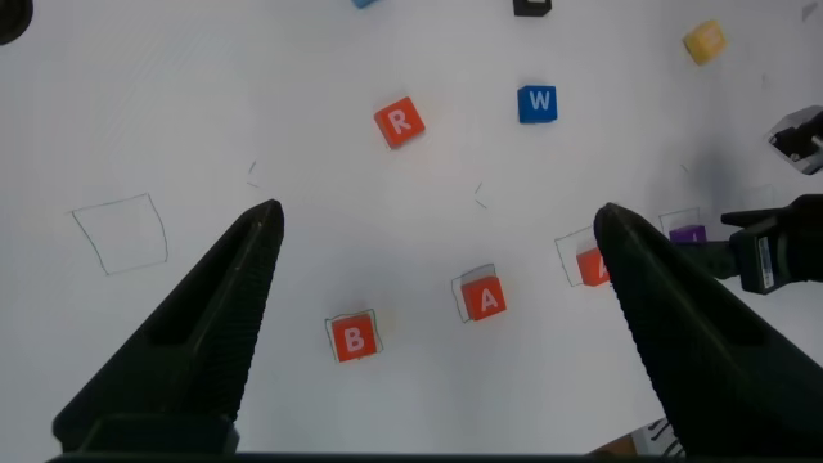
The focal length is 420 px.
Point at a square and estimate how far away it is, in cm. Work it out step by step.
Location: (121, 224)
Edge pixels: (113, 202), (129, 270)
Apparent span = √((129 - 113)² + (270 - 202)²) = 70 px
Real span ≈ 4.9 cm
Distance = focal length × real span / apparent span = 420 × 4.9 / 70 = 29.4 cm
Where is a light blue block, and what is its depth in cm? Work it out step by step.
Location: (535, 95)
Edge pixels: (518, 104), (556, 104)
Apparent span = 556 - 518 = 38 px
Real span ≈ 3.3 cm
Distance = focal length × real span / apparent span = 420 × 3.3 / 38 = 36.5 cm
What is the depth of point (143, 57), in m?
0.293
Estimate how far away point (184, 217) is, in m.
0.300
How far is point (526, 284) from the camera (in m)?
0.373
